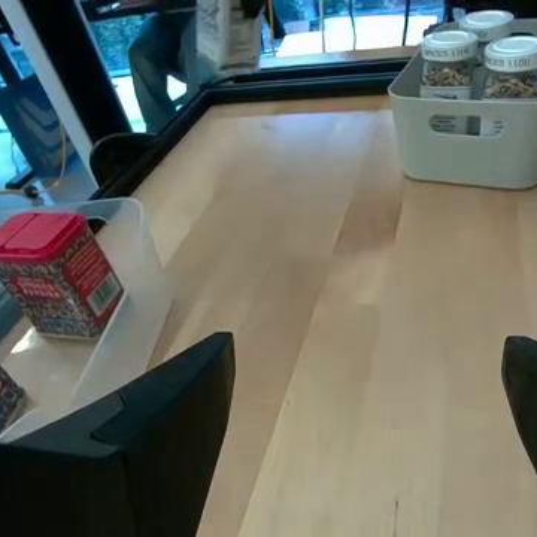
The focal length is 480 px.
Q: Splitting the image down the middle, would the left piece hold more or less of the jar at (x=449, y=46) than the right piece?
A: Less.
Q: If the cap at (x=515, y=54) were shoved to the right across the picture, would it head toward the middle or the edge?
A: The edge.
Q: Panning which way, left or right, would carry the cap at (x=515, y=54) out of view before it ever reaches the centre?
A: Left.
